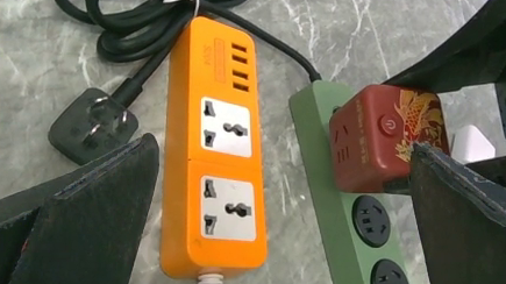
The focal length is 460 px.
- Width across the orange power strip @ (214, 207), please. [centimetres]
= 5.7
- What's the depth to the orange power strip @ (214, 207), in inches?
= 9.7
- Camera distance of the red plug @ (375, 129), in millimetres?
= 267
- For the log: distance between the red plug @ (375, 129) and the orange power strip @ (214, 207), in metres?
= 0.101
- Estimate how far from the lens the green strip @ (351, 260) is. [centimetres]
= 30.2
